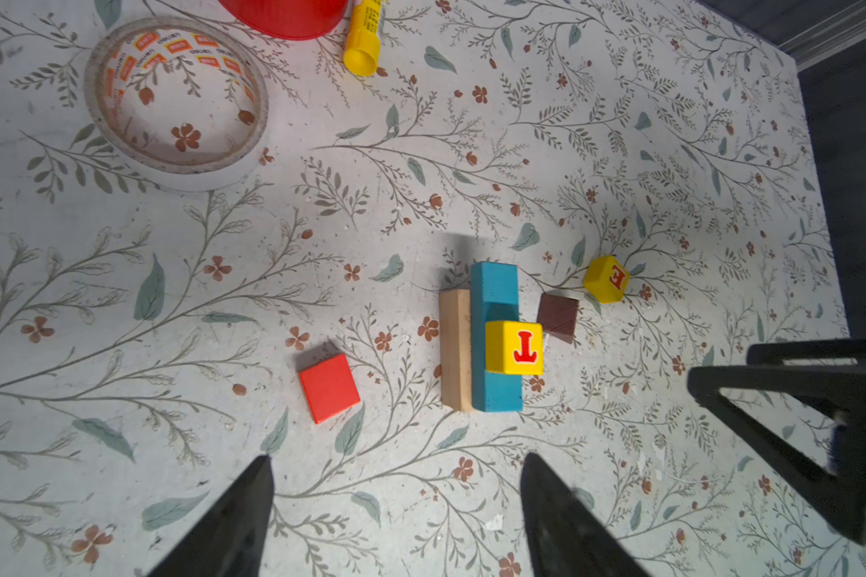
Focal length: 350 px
Side to side, the width of the red cube at x=328, y=379 is about 29 mm.
Between the lettered yellow cube at x=515, y=347 and the yellow marker at x=362, y=49, the one closer to the camera is the lettered yellow cube.
A grasp on the lettered yellow cube at x=515, y=347 requires a jaw opening of about 34 mm.
The camera's distance to the tape roll at x=175, y=90 comes out to 221 mm.
The range from the camera to the red cube at x=328, y=379 is 213 mm.
